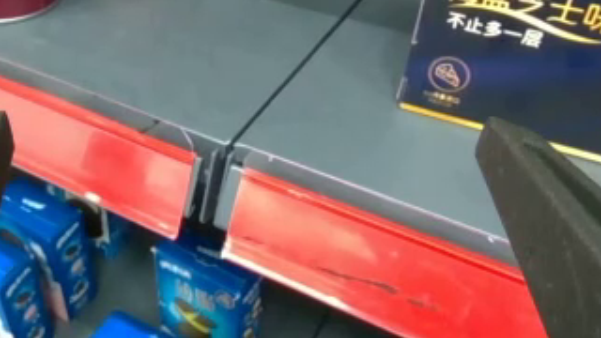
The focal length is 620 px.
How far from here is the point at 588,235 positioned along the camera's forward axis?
0.10 metres

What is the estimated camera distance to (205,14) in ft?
1.19

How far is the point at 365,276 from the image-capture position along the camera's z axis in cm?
26.0

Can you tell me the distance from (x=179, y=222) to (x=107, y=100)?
0.07 metres

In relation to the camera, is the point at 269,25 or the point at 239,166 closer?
the point at 239,166

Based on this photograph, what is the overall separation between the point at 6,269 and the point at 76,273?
0.10 m

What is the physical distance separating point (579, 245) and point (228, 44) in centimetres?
26.5

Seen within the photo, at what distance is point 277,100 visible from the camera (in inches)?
11.84

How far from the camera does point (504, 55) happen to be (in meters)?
0.28

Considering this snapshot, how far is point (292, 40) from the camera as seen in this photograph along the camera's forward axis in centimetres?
34.7

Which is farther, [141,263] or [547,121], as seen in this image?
[141,263]

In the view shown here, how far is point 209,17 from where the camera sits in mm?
358

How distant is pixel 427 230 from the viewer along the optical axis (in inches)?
10.03

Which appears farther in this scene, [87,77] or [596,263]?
[87,77]

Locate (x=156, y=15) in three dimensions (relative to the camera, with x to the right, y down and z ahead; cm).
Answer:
(-8.5, -9.1, 35.4)

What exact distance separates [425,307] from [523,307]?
1.36 inches

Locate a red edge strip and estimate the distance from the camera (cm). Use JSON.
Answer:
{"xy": [59, 124], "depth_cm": 29.0}

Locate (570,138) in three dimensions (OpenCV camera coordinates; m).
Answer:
(0.118, -0.014, 0.292)
